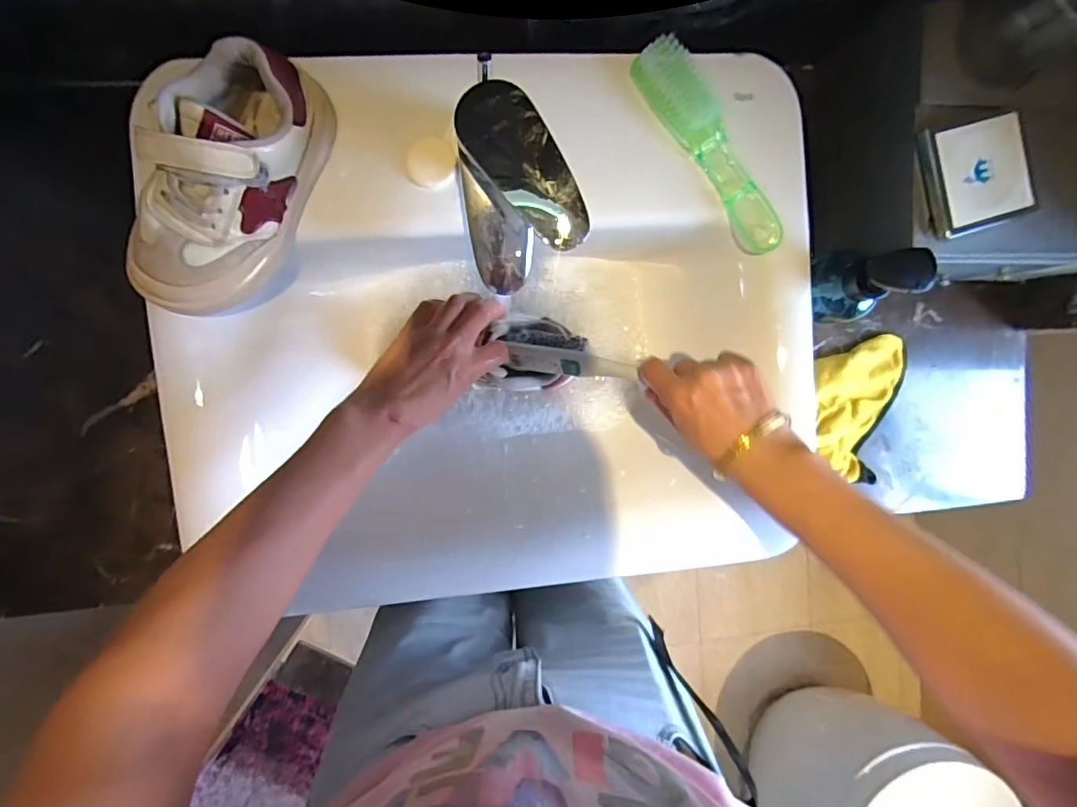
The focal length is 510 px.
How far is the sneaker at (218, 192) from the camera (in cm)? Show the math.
Opposite edges: (230, 36), (230, 312)
Actual span parallel to the image plane ≈ 19.1 cm
Apparent span = 312 - 36 = 276 px
Distance = focal length × actual span / apparent span = 510 × 19.1 / 276 = 35.3 cm
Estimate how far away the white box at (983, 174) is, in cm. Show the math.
Opposite edges: (962, 125), (983, 229)
Actual span parallel to the image plane ≈ 8.6 cm
Apparent span = √((983 - 962)² + (229 - 125)²) = 106 px
Distance = focal length × actual span / apparent span = 510 × 8.6 / 106 = 41.4 cm
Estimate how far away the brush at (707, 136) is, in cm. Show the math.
Opposite edges: (647, 45), (775, 247)
Actual span parallel to the image plane ≈ 19.7 cm
Apparent span = √((775 - 647)² + (247 - 45)²) = 239 px
Distance = focal length × actual span / apparent span = 510 × 19.7 / 239 = 42.0 cm
